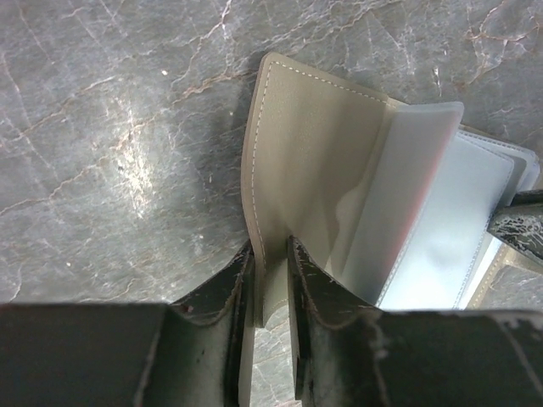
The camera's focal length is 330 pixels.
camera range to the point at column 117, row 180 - 0.14 meters
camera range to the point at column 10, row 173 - 0.13 meters
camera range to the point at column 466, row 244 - 0.15 meters
